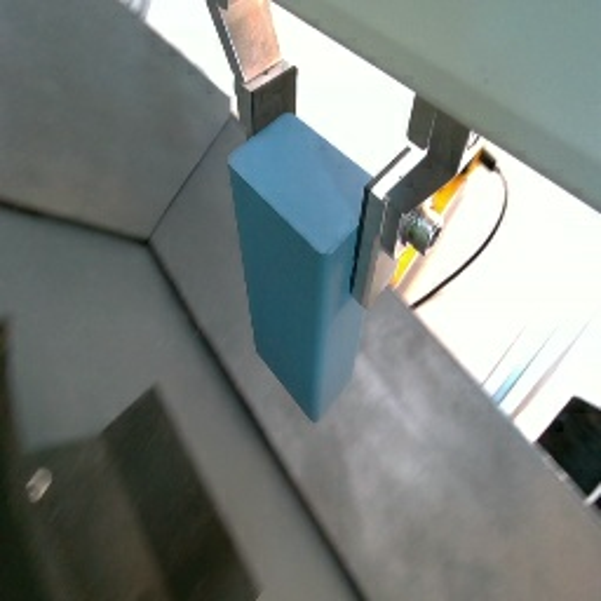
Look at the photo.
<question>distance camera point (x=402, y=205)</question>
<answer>10.3 cm</answer>
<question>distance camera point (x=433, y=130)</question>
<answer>9.6 cm</answer>
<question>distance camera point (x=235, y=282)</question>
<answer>42.2 cm</answer>
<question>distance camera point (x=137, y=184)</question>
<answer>43.4 cm</answer>
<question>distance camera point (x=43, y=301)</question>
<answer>28.5 cm</answer>
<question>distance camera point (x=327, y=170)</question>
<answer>12.7 cm</answer>
